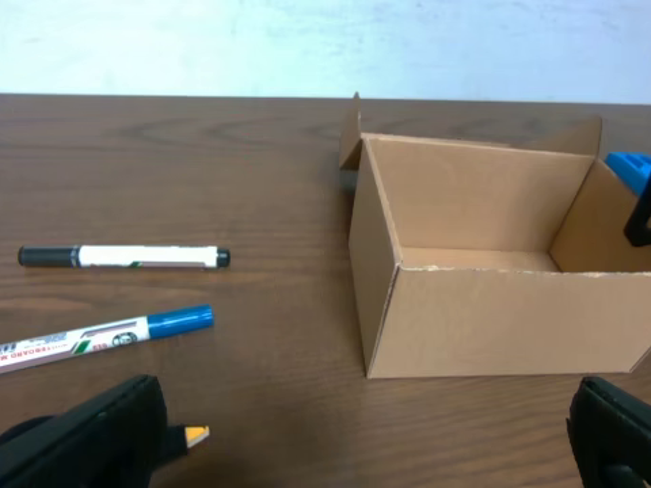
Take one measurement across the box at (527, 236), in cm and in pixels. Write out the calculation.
Physical size ≈ 16.8 cm
Endpoints: (526, 147), (531, 375)
Size in pixels = √((531 - 526)² + (375 - 147)²) = 228 px
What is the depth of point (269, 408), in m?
0.254
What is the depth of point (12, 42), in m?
0.477
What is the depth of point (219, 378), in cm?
26.4
